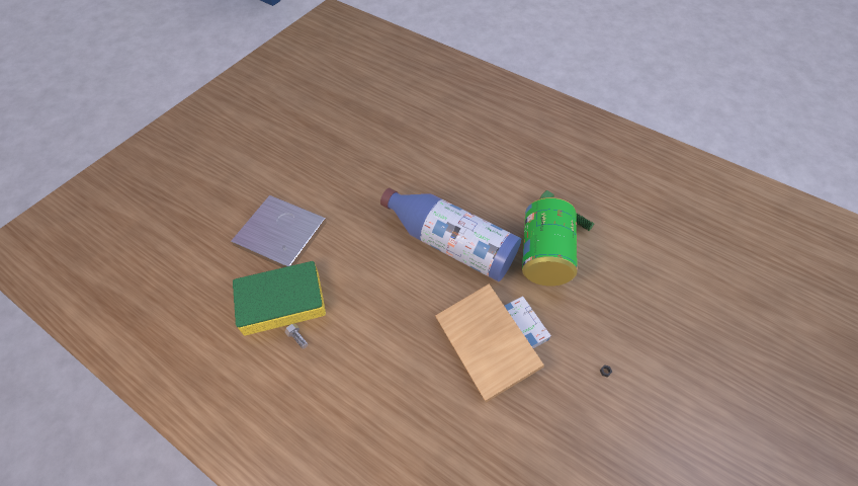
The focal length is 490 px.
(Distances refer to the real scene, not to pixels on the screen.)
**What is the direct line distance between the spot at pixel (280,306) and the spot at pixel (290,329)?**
about 3 cm

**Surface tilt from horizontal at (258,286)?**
about 0 degrees

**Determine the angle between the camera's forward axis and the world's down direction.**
about 34 degrees

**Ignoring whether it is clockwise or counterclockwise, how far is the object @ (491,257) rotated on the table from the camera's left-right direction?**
about 32 degrees

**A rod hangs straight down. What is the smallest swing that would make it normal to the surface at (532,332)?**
about 0 degrees

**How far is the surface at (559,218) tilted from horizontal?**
about 8 degrees

